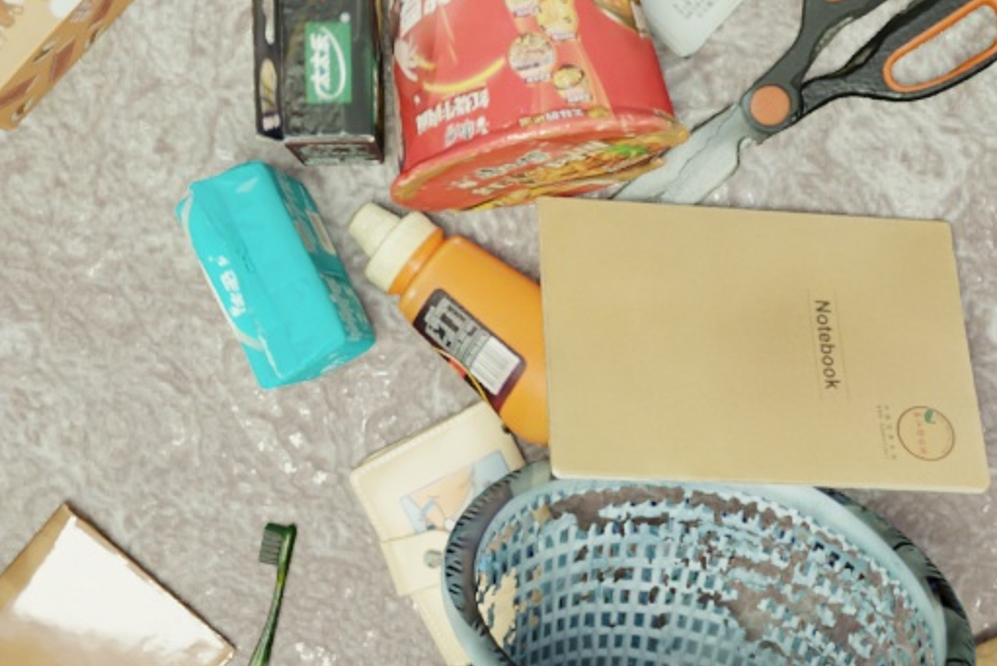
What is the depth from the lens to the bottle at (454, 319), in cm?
85.9
